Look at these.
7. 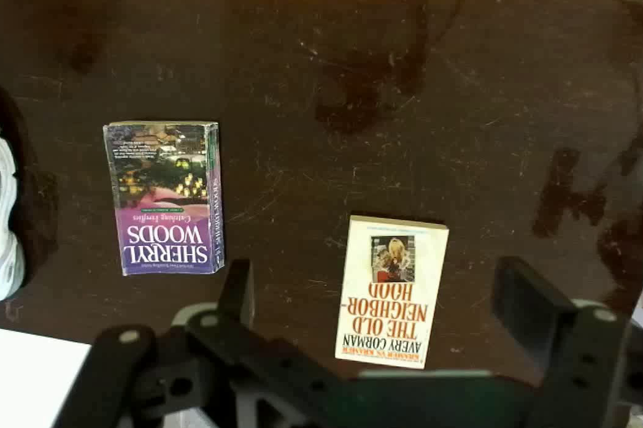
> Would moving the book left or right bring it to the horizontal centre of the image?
Right.
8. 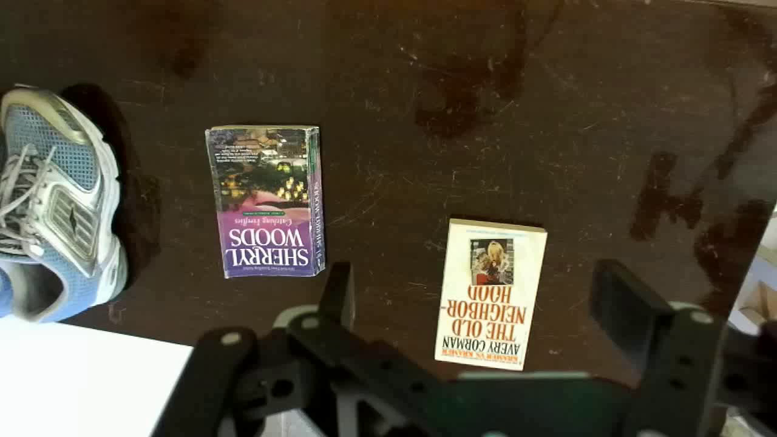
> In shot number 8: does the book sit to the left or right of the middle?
Left.
